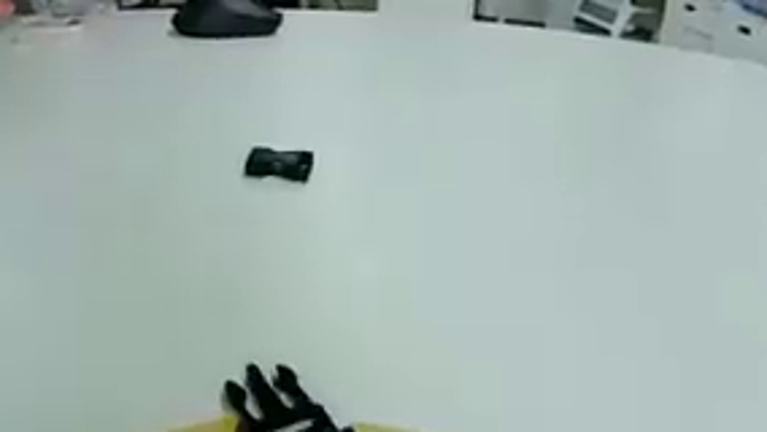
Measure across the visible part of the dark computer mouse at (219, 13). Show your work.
True span ≈ 9.4 cm
Edges: (176, 13), (276, 13)
Apparent span = 276 - 176 = 100 px
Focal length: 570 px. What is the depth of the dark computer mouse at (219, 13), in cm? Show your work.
Depth = focal length × true span / apparent span = 570 × 9.4 / 100 = 53.6 cm
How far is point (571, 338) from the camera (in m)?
0.168
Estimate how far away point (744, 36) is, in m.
1.987
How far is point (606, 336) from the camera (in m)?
0.169
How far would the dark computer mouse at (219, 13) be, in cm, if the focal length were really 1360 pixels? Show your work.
Depth = focal length × true span / apparent span = 1360 × 9.4 / 100 = 127.8 cm
